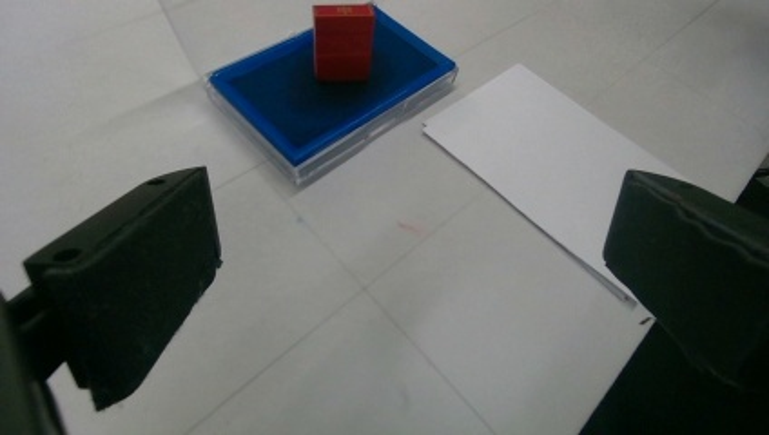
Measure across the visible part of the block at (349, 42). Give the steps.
Actual size ≈ 3.2 cm
Endpoints: (314, 42), (372, 42)
Apparent size = 372 - 314 = 58 px
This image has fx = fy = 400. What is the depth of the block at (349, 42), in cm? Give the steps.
Depth = focal length · actual size / apparent size = 400 · 3.2 / 58 = 22.1 cm
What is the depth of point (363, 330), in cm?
17.7
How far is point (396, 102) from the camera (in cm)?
23.6
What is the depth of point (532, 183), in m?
0.232
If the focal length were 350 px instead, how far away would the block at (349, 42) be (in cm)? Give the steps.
Depth = focal length · actual size / apparent size = 350 · 3.2 / 58 = 19.3 cm
